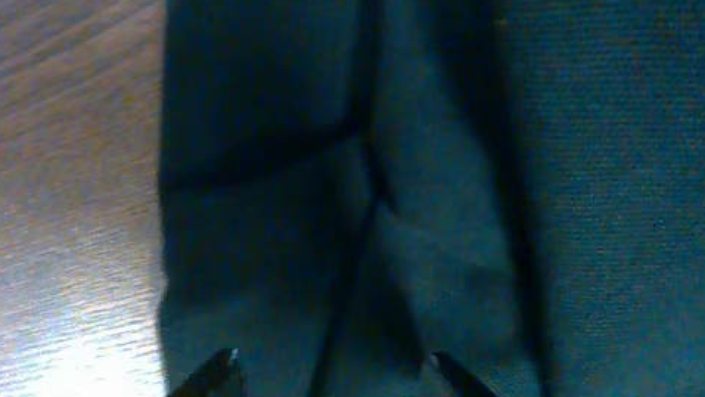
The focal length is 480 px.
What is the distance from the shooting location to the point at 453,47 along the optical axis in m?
0.097

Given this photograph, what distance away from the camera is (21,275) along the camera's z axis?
0.134 metres

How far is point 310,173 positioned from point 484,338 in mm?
54

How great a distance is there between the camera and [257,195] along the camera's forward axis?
11.0 centimetres

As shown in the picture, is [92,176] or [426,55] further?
[92,176]

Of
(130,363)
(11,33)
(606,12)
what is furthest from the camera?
(130,363)

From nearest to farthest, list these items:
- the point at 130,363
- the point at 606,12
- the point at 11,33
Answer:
the point at 606,12, the point at 11,33, the point at 130,363

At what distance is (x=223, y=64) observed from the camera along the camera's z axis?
0.105 meters

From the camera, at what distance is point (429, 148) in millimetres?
102

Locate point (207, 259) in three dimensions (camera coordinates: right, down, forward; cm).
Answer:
(-3.6, 1.5, 11.6)

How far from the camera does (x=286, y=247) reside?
0.111 metres

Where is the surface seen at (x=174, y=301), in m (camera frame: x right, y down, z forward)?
(-0.047, 0.027, 0.124)

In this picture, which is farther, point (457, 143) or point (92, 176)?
point (92, 176)

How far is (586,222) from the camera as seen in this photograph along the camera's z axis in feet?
0.332

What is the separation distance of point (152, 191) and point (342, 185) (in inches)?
2.05

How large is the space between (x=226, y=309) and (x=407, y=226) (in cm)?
5.0

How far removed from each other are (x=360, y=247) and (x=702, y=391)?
82mm

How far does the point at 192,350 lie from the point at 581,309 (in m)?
0.096

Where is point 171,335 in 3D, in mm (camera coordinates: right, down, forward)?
(-49, 37, 128)

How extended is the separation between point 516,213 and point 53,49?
11.7cm

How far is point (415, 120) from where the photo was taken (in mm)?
102

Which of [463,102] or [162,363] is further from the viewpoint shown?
[162,363]

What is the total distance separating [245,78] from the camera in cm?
10.5
